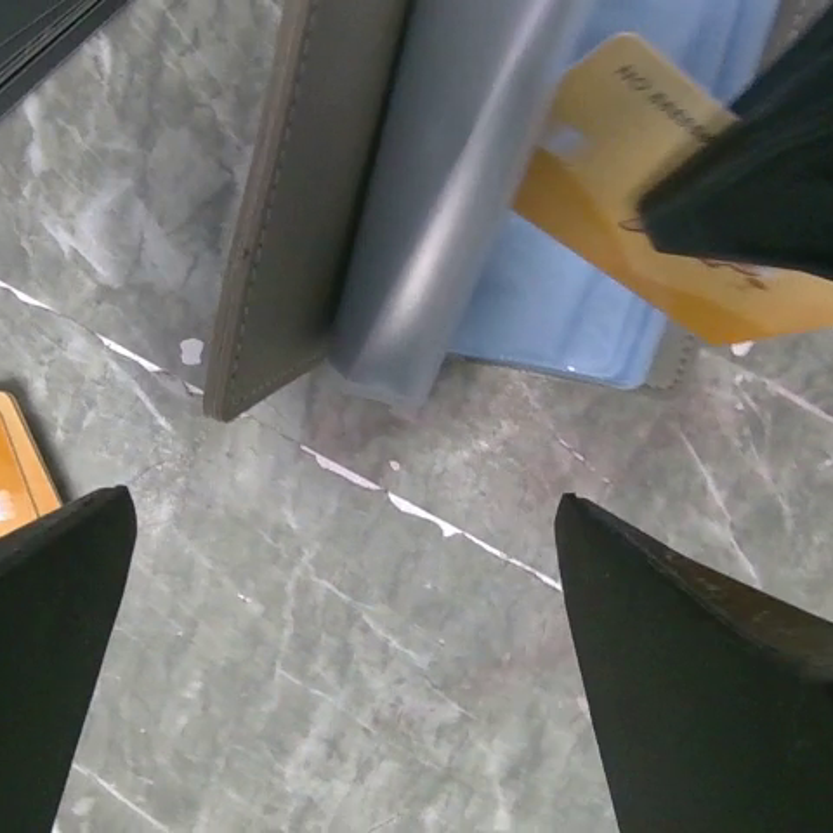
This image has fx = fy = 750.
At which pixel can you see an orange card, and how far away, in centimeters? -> (597,195), 14.6 cm
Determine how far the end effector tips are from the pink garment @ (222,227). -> No pink garment in view.
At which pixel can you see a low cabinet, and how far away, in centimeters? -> Can't see any low cabinet.
